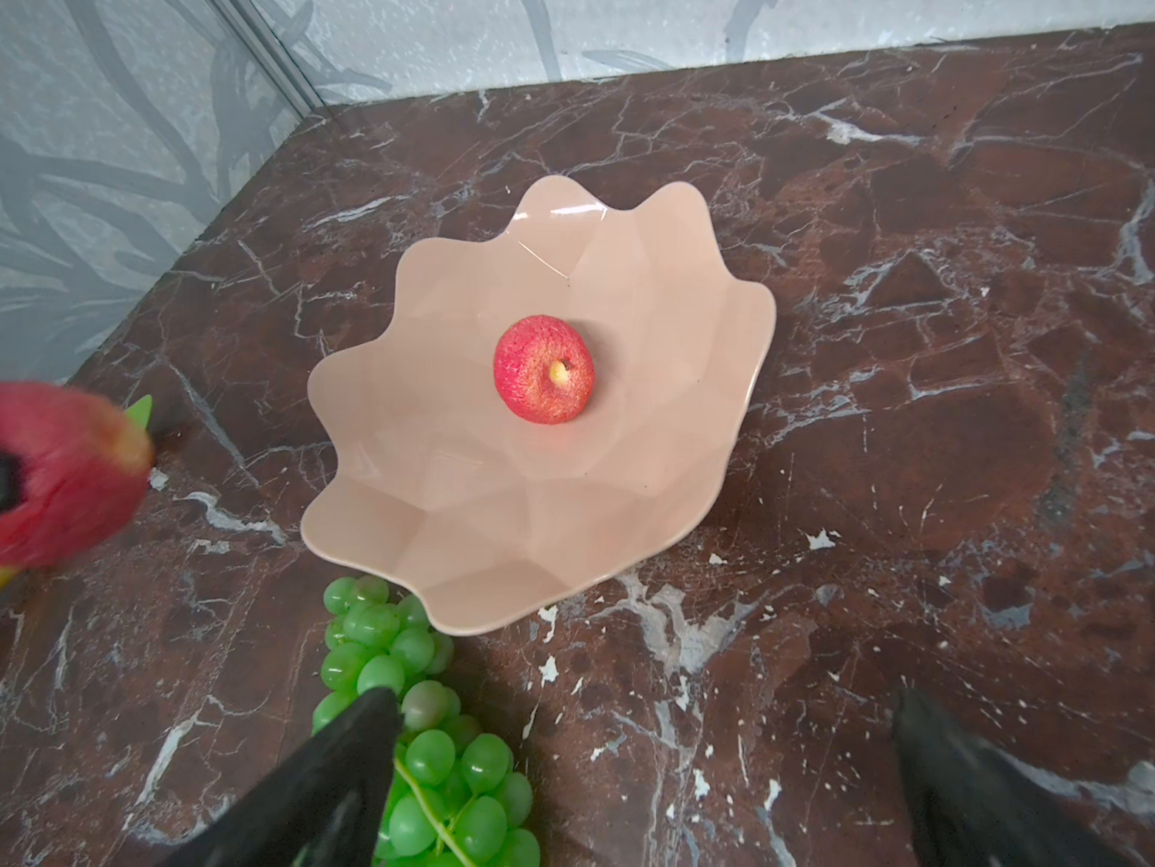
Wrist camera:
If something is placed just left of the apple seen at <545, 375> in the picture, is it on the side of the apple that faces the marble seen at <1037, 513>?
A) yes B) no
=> B)
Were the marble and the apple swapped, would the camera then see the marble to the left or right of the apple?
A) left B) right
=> A)
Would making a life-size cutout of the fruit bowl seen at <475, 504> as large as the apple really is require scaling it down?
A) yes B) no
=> A)
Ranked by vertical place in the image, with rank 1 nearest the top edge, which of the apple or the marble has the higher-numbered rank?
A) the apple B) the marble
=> B)
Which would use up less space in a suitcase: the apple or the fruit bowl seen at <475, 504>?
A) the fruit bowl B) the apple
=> B)
